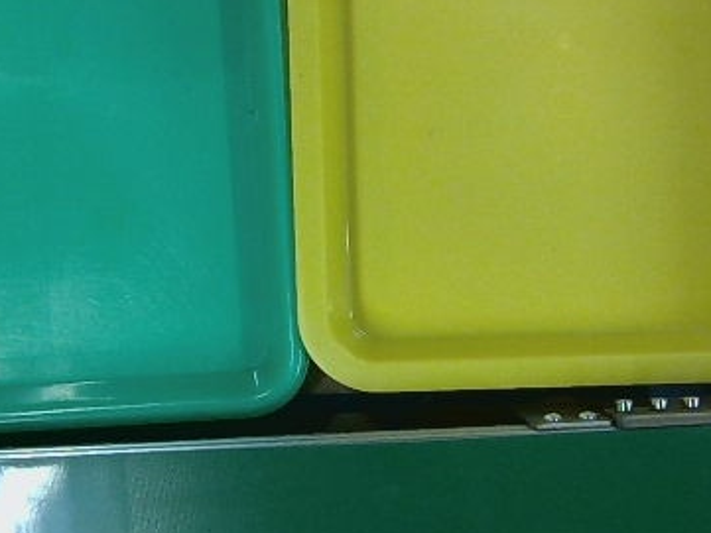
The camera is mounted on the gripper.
1. From this vantage point, how far off is the surface at <580, 75> in centimetres? Leave out the unit.
45.1
2. From this vantage point, how far off is the surface at <495, 189> in centimetres? Leave out the unit.
45.0
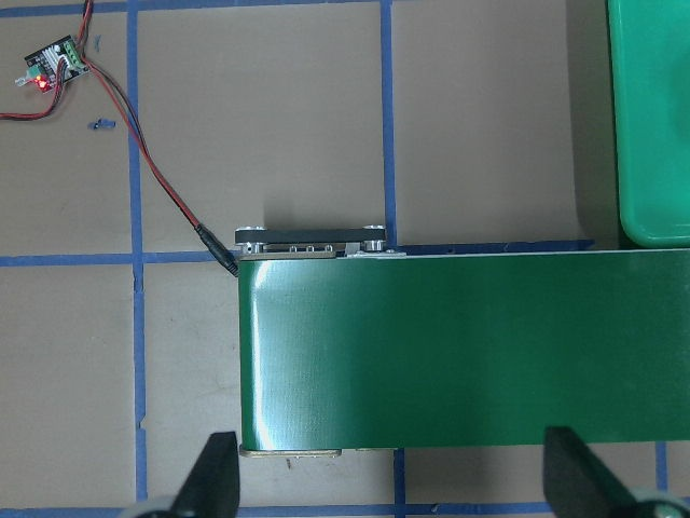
3. From this vantage point, how far off is the surface at <497, 368> in centimetres? Leave out the unit.
39.0
4. From this vantage point, how far off is the surface at <611, 373> in centimetres? Leave out the unit.
38.8
